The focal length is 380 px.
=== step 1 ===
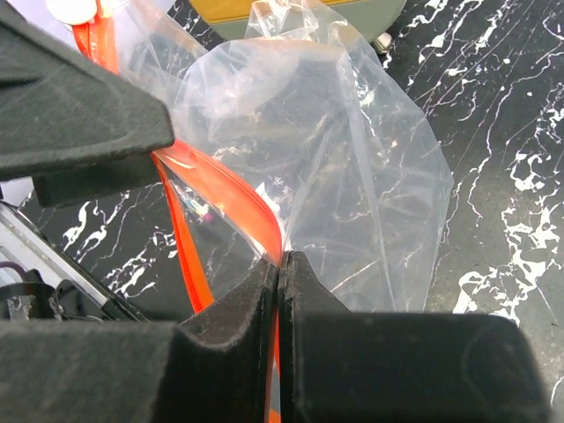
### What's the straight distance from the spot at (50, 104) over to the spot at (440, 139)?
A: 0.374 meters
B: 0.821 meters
A: 0.374 meters

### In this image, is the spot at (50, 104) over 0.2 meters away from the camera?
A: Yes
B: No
B: No

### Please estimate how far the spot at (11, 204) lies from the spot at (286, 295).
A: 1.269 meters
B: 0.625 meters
B: 0.625 meters

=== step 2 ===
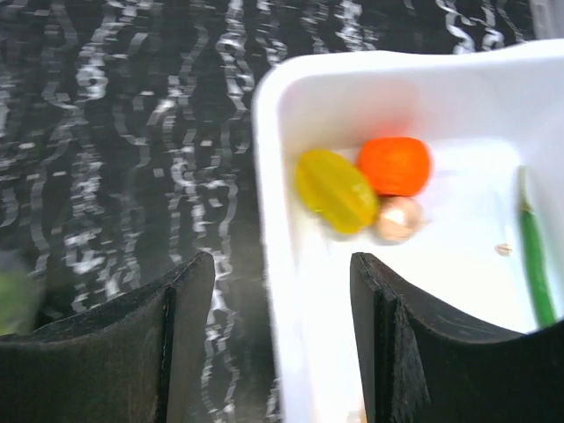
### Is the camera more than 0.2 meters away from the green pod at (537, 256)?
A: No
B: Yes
B: Yes

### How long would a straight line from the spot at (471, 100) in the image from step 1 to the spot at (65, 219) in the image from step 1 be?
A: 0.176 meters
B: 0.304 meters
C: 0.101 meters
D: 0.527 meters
D: 0.527 meters

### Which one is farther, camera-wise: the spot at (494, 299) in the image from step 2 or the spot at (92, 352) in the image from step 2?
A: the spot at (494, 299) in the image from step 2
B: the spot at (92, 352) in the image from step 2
A: the spot at (494, 299) in the image from step 2

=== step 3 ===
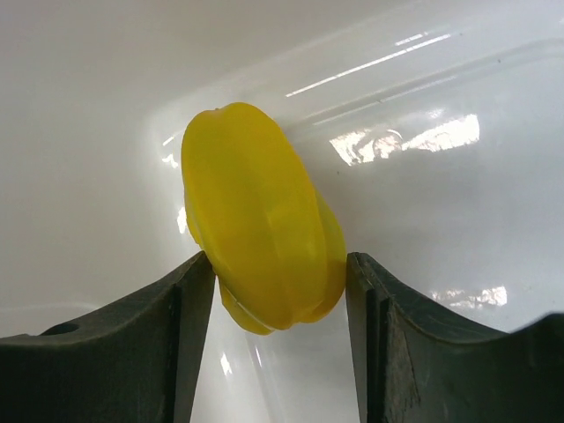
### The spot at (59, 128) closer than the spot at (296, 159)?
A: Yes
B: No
B: No

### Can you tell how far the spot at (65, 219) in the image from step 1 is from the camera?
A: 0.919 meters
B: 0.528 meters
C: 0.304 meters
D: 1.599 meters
B: 0.528 meters

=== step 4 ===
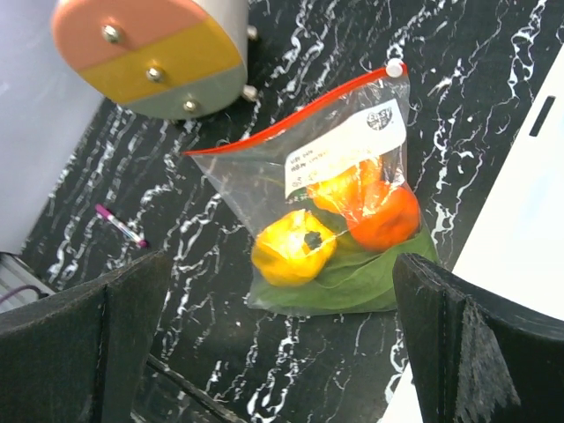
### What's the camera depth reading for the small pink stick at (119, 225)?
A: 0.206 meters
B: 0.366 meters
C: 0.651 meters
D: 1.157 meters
C: 0.651 meters

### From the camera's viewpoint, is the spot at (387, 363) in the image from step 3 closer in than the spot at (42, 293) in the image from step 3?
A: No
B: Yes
B: Yes

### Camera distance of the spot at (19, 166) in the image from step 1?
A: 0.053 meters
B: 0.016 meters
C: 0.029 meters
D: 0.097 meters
D: 0.097 meters

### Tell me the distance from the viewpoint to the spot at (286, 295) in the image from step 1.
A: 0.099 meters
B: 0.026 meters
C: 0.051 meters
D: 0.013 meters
A: 0.099 meters

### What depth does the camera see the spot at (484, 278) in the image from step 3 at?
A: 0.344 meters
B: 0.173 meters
B: 0.173 meters

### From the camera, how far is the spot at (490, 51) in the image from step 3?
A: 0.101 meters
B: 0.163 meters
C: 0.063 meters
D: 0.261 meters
B: 0.163 meters

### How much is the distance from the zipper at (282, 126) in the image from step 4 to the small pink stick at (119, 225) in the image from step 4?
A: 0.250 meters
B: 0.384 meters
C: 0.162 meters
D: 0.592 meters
B: 0.384 meters

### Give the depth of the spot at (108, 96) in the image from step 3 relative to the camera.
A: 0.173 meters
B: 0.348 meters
A: 0.173 meters

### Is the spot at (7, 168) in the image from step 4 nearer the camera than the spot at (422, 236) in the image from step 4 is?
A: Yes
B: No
B: No

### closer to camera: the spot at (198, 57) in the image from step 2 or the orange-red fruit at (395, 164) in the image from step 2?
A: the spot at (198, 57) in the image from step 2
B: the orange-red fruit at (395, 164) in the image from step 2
B: the orange-red fruit at (395, 164) in the image from step 2

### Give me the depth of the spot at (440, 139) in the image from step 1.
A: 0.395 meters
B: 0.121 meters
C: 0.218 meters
A: 0.395 meters

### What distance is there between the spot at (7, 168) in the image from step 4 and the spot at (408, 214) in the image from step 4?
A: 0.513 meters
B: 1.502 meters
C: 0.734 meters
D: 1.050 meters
C: 0.734 meters

